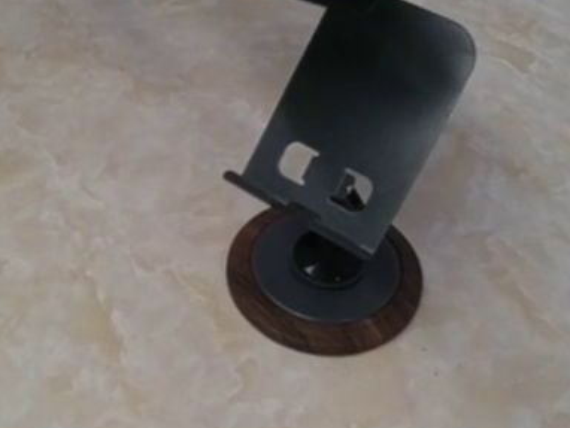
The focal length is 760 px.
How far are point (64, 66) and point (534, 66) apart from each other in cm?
31.2

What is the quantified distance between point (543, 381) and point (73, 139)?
0.28m

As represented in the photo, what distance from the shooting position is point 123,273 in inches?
14.01

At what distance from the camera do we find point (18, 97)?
442mm

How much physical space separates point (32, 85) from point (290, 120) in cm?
21.1

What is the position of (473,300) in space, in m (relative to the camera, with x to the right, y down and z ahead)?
(0.092, 0.041, 0.362)

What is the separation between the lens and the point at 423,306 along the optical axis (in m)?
0.36

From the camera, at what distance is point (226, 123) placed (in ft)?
1.44

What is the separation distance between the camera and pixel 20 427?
29.5cm

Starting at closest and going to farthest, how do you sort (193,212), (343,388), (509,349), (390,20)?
(390,20), (343,388), (509,349), (193,212)

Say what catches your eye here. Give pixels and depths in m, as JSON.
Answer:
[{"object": "stand", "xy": [357, 137], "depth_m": 0.303}]

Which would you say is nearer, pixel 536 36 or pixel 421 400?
pixel 421 400

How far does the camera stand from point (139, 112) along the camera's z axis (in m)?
0.44

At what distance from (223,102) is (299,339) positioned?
0.17 meters

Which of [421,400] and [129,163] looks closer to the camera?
[421,400]

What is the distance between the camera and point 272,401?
31.5cm

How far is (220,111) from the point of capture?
0.45 metres

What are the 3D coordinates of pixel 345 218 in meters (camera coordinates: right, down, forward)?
(0.024, 0.002, 0.300)
